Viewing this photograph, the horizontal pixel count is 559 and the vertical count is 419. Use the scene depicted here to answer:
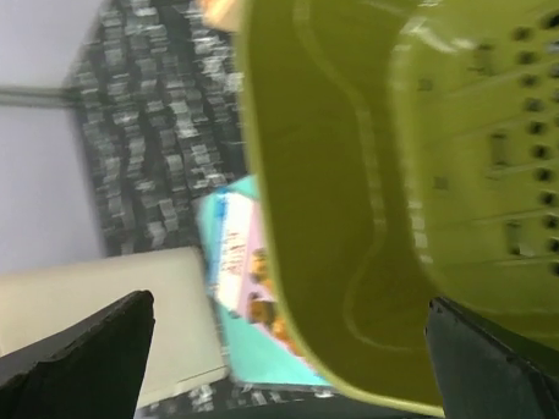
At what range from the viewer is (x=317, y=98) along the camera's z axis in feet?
1.120

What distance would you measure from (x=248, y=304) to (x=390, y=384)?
35.7cm

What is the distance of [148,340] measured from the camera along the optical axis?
0.147m

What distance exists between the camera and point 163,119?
28.69 inches

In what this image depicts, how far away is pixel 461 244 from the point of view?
1.170 ft

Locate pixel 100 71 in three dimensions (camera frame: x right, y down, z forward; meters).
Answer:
(-0.321, -0.247, 0.885)

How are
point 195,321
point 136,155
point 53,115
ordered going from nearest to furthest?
point 195,321, point 136,155, point 53,115

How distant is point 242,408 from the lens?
0.632 metres

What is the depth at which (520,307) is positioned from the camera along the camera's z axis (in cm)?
32.6

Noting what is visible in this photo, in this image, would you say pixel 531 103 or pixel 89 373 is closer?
pixel 89 373

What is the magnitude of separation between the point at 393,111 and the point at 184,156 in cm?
38.1

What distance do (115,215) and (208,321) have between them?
343 millimetres

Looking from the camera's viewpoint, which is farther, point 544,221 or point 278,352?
point 278,352

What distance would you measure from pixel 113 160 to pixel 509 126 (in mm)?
717

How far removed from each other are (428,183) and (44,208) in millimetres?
816

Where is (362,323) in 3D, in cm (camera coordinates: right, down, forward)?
(5.4, 7.4, 30.6)

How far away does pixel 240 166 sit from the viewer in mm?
594

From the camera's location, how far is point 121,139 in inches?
33.24

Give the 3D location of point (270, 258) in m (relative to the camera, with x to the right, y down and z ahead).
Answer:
(-0.005, 0.031, 0.296)

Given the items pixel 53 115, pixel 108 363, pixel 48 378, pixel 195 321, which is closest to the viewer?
pixel 48 378

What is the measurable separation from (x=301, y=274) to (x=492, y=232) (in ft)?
0.476

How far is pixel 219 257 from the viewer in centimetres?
63.4

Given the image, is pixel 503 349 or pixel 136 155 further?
pixel 136 155
